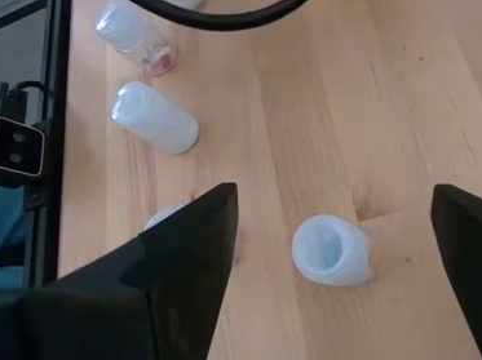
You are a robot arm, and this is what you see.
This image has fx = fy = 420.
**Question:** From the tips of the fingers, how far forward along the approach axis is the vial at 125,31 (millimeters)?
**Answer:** about 218 mm

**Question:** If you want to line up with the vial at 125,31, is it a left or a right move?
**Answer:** left

